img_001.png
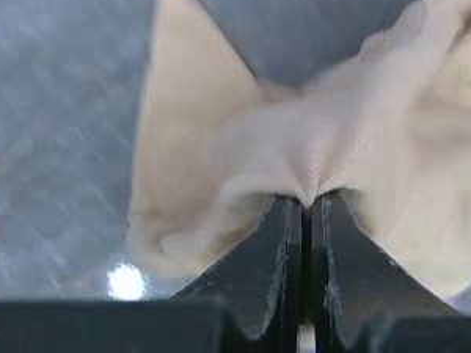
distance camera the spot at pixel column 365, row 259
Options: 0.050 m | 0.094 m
0.094 m
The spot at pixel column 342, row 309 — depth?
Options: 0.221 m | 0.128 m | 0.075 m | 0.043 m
0.075 m
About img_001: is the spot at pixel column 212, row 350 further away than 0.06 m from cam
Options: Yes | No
No
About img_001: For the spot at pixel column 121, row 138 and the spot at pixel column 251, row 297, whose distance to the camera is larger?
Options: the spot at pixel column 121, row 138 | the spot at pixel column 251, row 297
the spot at pixel column 121, row 138
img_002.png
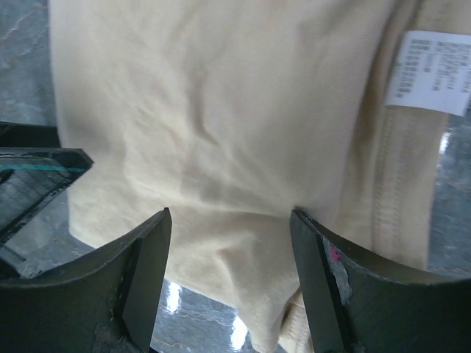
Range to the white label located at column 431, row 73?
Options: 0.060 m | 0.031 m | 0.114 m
0.114 m
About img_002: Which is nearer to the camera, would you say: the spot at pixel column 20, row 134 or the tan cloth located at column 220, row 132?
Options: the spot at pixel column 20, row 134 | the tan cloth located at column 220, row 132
the tan cloth located at column 220, row 132
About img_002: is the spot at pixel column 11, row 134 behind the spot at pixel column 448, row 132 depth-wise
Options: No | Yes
Yes
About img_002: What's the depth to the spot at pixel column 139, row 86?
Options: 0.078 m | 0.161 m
0.161 m
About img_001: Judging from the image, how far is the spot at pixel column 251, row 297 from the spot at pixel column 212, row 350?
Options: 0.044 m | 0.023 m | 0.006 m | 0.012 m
0.044 m
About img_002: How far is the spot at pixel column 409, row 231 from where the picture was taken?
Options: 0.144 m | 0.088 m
0.144 m
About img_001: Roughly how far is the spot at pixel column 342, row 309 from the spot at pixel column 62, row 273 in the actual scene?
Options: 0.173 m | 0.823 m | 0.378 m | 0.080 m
0.378 m
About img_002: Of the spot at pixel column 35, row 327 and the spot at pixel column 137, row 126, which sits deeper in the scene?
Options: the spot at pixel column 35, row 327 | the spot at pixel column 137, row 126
the spot at pixel column 137, row 126
